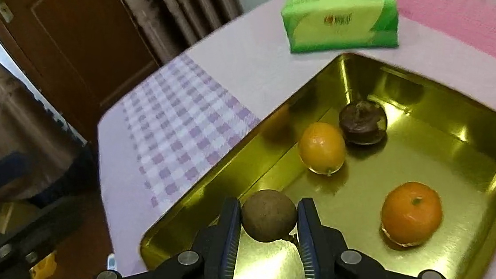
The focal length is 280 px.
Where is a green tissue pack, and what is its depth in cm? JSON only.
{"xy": [337, 12], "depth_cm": 27.2}
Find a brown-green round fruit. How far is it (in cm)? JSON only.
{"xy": [268, 214], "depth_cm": 11.5}
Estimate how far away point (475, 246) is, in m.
0.137
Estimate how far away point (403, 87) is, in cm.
20.8
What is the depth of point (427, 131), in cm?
20.5
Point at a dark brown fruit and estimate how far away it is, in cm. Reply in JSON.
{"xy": [362, 120], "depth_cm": 20.4}
